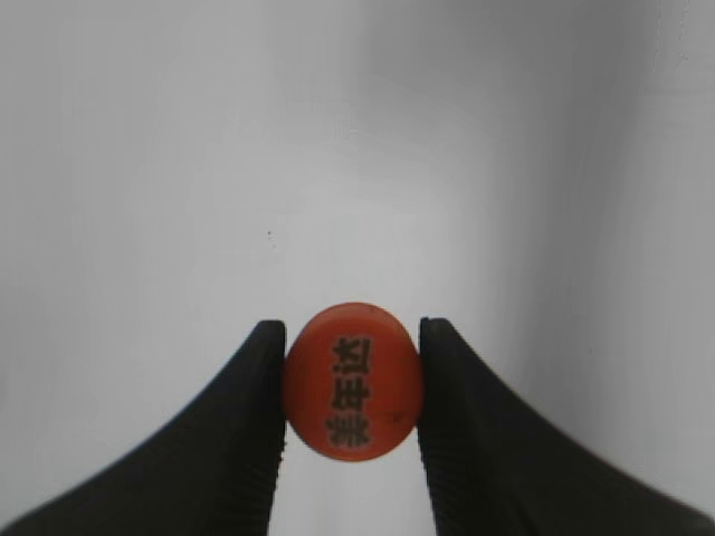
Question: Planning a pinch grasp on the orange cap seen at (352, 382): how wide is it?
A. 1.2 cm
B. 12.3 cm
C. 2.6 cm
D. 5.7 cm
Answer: C

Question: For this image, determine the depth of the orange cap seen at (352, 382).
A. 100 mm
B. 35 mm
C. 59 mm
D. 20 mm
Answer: A

